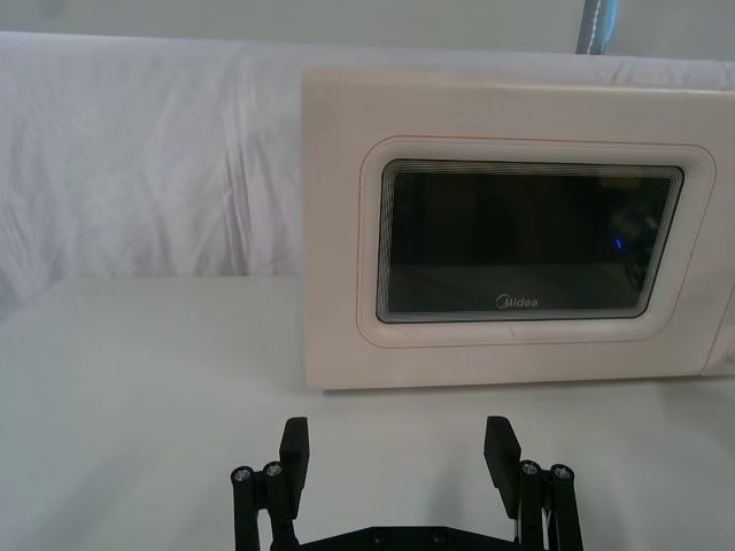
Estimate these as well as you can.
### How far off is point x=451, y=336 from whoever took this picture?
The depth is 37.5 cm.

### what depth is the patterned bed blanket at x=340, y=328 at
No patterned bed blanket in view, so I can't say.

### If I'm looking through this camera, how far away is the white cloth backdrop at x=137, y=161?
Approximately 62.8 cm.

